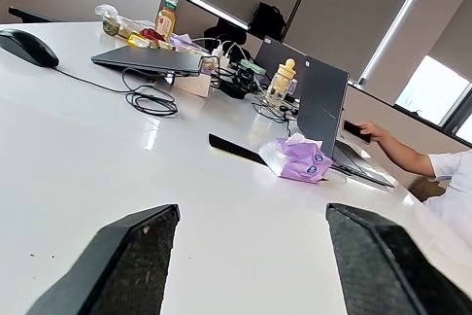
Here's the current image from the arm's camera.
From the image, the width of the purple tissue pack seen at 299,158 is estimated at 9 centimeters.
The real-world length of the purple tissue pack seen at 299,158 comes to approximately 15 centimeters.
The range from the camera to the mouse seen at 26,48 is 51 centimeters.
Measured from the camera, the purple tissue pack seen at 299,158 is 58 centimeters away.
